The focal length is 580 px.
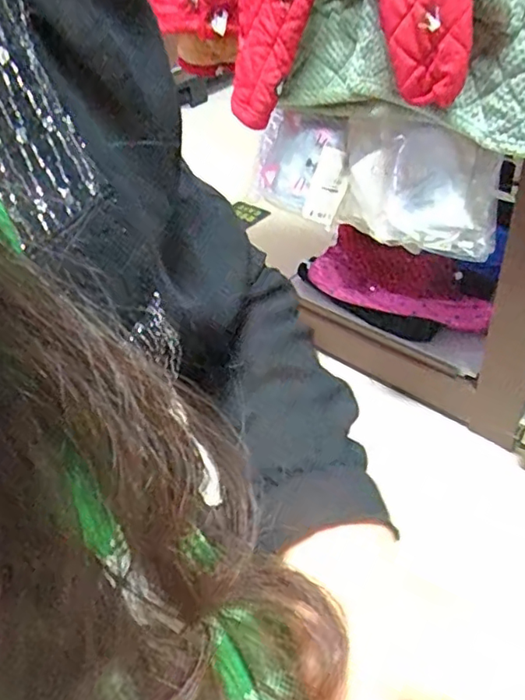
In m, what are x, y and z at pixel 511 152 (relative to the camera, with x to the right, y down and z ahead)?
(0.277, -0.220, 0.641)

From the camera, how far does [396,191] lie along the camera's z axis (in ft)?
2.520

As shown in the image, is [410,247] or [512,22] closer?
[512,22]

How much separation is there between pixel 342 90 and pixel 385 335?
0.479 meters

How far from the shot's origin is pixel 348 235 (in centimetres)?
122.6

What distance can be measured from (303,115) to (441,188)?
0.810 ft

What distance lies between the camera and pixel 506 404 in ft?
3.245

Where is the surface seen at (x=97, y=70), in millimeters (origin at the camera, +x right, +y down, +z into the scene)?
(-51, -86, 173)

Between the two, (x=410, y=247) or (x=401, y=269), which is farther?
(x=401, y=269)

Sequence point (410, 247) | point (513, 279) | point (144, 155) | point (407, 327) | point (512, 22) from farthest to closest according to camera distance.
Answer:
1. point (407, 327)
2. point (513, 279)
3. point (410, 247)
4. point (512, 22)
5. point (144, 155)

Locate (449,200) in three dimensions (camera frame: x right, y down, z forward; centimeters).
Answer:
(23.8, -19.0, 73.1)

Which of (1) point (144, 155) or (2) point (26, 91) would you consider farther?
(1) point (144, 155)

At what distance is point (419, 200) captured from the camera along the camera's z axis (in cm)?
75.1

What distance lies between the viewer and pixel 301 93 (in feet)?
2.579

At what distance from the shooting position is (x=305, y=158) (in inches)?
34.06

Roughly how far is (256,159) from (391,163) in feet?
0.767

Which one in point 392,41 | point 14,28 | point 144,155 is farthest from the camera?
point 392,41

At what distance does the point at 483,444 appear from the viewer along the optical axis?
1048mm

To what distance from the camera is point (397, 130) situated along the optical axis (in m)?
0.761

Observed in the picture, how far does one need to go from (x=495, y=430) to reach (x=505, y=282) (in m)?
0.263

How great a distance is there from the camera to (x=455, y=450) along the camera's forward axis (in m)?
1.090

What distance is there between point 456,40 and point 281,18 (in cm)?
22.4

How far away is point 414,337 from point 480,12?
0.590m
